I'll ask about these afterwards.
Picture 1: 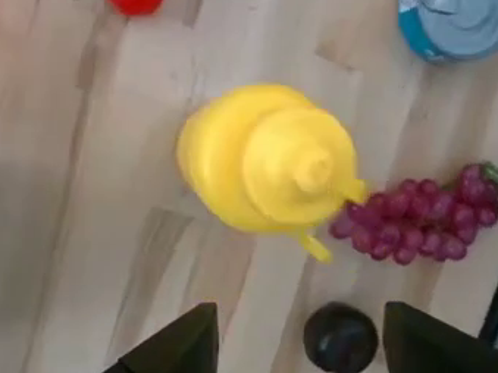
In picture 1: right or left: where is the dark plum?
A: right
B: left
A
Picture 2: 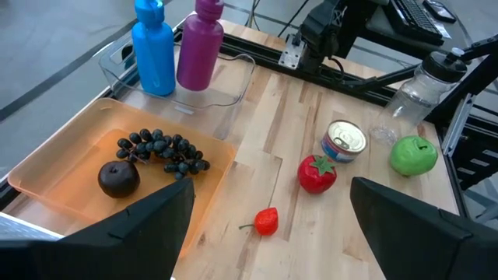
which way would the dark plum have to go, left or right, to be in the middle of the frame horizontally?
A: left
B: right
B
